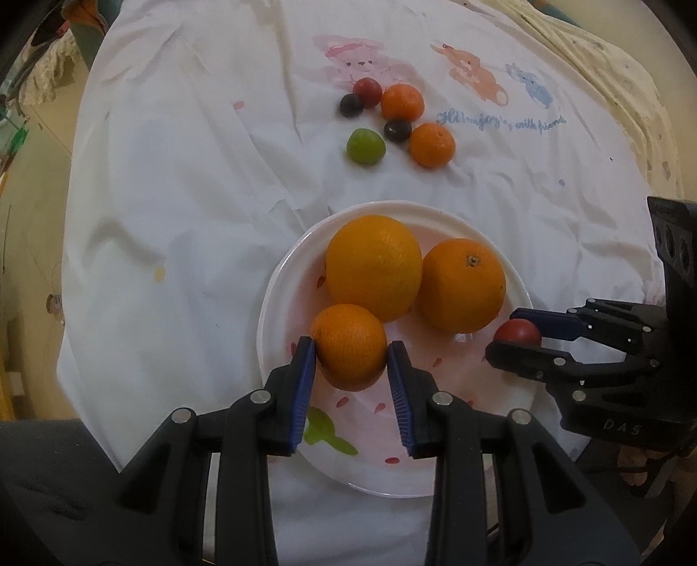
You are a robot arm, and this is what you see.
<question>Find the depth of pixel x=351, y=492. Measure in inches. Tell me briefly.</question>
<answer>It's roughly 5.1 inches from the lens.</answer>
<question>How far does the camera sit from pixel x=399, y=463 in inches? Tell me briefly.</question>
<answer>I'd estimate 5.3 inches.</answer>
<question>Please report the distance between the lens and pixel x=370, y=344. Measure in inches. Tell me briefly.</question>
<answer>4.6 inches, roughly.</answer>
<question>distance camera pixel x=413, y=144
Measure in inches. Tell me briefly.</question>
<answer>That's 8.4 inches.</answer>
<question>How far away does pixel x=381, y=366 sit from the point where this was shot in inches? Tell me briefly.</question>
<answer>4.7 inches, roughly.</answer>
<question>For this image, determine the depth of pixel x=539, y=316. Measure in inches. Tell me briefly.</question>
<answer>Roughly 5.9 inches from the viewpoint.</answer>
